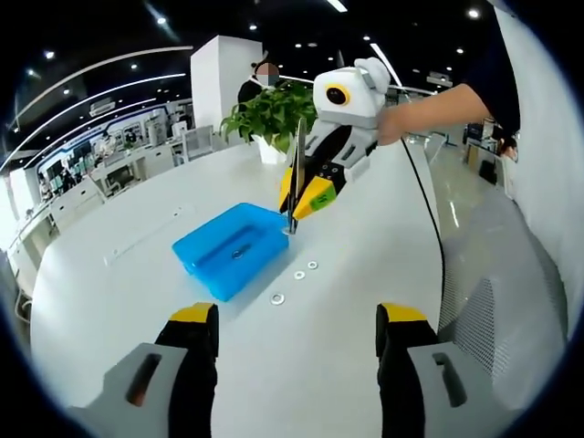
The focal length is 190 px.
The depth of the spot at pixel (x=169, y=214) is 441 mm.
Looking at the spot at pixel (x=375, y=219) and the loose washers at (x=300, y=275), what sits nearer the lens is the loose washers at (x=300, y=275).
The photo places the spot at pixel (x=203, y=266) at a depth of 284 mm.
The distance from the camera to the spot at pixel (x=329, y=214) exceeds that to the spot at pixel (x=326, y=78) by 253 mm.
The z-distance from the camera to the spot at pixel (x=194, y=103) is 2821 mm.
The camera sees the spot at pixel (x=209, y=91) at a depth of 2489 mm.
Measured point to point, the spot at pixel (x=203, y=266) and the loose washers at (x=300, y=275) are 158 mm apart.
